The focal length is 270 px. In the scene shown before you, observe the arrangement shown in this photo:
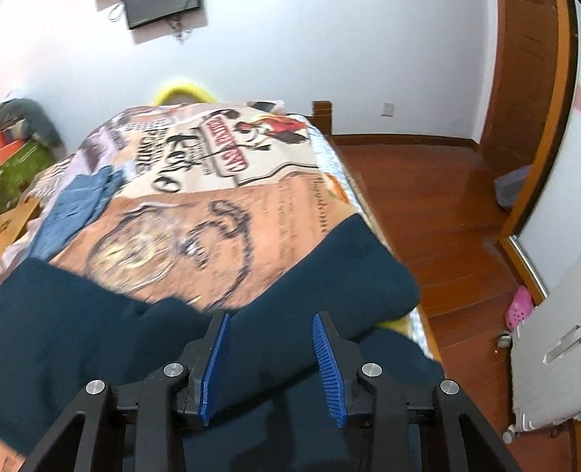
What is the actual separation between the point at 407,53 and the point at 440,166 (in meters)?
0.746

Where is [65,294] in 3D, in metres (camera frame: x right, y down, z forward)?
(-0.235, 0.057, 0.199)

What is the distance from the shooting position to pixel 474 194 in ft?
4.182

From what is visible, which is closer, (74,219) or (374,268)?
(374,268)

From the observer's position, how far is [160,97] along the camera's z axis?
4.002 ft

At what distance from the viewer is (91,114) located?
3.814ft

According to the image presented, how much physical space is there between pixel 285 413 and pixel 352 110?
1.672m

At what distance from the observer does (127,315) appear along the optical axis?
0.200m

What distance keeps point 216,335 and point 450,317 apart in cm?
93.9

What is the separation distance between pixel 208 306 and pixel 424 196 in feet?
4.281

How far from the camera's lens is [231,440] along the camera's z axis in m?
0.144

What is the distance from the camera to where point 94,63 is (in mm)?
957

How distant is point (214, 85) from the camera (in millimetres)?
1271

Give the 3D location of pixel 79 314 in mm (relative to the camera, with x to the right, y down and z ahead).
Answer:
(-200, 72, 186)

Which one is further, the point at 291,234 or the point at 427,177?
the point at 427,177

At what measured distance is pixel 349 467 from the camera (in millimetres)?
135

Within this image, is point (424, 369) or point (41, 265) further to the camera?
point (41, 265)

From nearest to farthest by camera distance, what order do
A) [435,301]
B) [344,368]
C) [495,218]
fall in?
[344,368]
[435,301]
[495,218]

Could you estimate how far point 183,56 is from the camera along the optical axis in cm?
110.5

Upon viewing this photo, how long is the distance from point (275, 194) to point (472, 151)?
2.063 metres

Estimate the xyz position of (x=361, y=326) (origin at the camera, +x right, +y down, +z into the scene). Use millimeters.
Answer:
(64, 80, 222)

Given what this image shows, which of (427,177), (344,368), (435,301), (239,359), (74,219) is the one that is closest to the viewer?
(344,368)

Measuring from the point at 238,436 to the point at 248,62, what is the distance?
1537 millimetres
